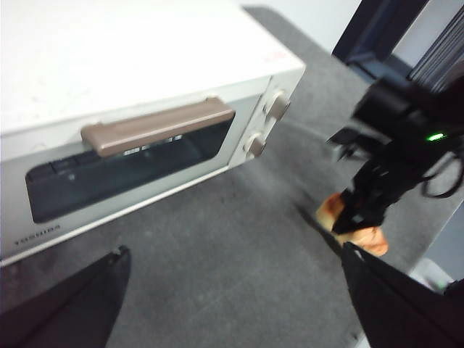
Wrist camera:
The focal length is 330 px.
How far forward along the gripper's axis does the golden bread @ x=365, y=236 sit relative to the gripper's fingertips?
I'd say 29.0cm.

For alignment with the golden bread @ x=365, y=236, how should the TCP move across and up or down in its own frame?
Move the gripper 17.5cm to the right and 16.8cm down.

